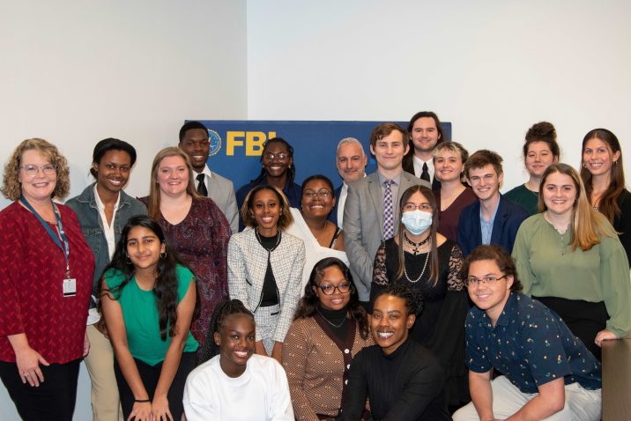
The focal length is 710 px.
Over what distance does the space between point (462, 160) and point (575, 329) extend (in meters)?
1.35

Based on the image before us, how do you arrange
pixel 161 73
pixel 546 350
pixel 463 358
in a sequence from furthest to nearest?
pixel 161 73 > pixel 463 358 > pixel 546 350

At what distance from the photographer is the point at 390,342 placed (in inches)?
134

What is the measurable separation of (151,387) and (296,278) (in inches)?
41.0

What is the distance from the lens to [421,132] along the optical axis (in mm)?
5109

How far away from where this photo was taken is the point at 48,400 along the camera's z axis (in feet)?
11.4

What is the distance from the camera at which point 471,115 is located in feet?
21.2

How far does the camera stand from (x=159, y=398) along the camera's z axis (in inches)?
143

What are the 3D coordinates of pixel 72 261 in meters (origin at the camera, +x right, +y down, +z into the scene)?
(-1.23, 0.26, 3.57)

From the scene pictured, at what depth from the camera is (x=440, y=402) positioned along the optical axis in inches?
138

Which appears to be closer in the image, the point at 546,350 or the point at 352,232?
the point at 546,350

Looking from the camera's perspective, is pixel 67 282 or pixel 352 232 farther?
pixel 352 232

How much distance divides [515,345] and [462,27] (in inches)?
157

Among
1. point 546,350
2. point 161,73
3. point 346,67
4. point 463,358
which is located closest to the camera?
point 546,350

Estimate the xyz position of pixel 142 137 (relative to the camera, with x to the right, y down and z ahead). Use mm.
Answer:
(-1351, -567, 5508)

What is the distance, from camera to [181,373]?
12.3 feet

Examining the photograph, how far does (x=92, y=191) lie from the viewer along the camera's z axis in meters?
4.09

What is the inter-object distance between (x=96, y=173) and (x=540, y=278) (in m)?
2.59

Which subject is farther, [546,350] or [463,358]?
[463,358]

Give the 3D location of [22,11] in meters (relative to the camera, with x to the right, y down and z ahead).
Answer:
(-1.72, -1.17, 4.14)

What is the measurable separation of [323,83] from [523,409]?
444cm

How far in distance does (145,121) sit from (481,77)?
3030 millimetres

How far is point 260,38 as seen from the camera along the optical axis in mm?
7293
